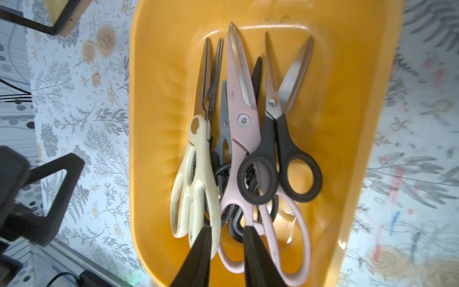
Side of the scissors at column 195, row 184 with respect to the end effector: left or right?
Left.
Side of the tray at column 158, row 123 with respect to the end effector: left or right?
Left.
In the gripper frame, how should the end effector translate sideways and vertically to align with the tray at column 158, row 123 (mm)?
Left by 68 millimetres / up by 35 millimetres.
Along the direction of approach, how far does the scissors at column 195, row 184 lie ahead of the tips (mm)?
52 millimetres.
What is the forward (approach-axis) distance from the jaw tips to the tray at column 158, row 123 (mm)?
85 millimetres.
